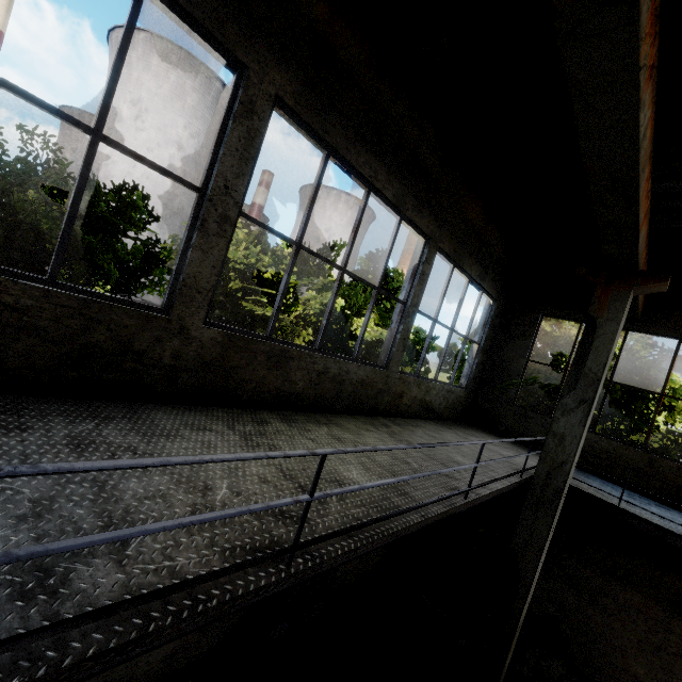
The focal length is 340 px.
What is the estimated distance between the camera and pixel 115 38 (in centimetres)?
5888

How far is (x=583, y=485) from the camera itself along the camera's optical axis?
649cm

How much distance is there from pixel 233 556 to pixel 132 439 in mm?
1436

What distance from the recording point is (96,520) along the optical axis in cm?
174

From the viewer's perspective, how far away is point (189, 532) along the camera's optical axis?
1.87m

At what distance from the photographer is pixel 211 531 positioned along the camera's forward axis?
6.36 feet

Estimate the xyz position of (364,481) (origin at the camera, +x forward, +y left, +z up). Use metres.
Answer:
(3.34, -0.24, -1.37)

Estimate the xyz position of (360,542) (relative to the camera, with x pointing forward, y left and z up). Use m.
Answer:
(2.29, -0.13, -1.36)

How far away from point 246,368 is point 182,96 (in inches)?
3005

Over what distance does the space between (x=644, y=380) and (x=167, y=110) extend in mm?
76124

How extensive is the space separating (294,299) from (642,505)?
976 centimetres

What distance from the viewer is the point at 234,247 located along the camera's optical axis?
395 inches

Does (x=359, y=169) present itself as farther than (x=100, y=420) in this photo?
Yes

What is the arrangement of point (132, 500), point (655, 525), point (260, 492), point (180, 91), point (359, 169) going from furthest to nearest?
1. point (180, 91)
2. point (655, 525)
3. point (359, 169)
4. point (260, 492)
5. point (132, 500)

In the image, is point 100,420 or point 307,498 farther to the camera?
point 100,420

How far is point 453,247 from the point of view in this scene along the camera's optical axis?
280 inches

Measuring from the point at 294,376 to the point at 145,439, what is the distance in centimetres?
232

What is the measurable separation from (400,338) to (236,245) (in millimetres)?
6363

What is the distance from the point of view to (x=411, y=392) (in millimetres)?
7344

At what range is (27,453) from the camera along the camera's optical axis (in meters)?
2.09

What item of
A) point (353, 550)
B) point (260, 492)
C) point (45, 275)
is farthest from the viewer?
point (45, 275)

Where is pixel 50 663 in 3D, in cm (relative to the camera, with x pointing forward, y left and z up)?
(109, 93, -103)

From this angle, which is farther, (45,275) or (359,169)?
(45,275)
